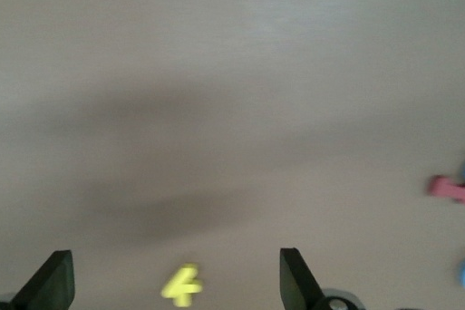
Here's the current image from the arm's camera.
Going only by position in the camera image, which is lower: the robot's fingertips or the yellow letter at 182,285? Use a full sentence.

In the camera image, the yellow letter at 182,285 appears lower than the robot's fingertips.

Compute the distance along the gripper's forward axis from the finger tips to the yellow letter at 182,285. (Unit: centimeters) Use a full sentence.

The forward distance from the fingertips along the gripper's axis to the yellow letter at 182,285 is 11.7cm.

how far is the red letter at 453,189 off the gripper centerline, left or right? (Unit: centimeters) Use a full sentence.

Measured sideways from the fingers, the position of the red letter at 453,189 is 20.9cm right.

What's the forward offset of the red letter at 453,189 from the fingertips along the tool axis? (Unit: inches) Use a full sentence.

The fingertips would come level with the red letter at 453,189 after a forward move of 4.2in.

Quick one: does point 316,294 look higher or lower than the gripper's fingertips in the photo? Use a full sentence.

Point 316,294 is lower in the photo.

